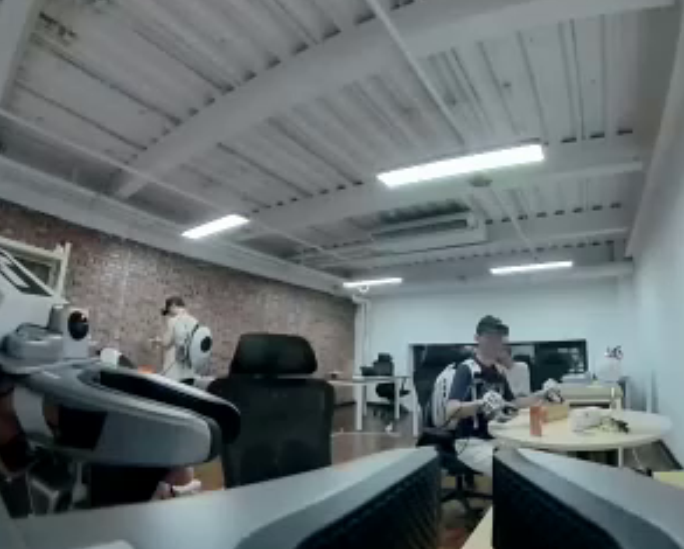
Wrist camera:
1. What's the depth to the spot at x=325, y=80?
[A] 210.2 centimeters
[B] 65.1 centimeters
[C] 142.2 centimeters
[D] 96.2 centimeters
[A] 210.2 centimeters
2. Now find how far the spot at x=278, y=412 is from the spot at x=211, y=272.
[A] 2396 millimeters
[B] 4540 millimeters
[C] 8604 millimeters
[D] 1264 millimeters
[B] 4540 millimeters
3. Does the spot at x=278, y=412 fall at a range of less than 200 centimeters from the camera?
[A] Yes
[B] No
[A] Yes
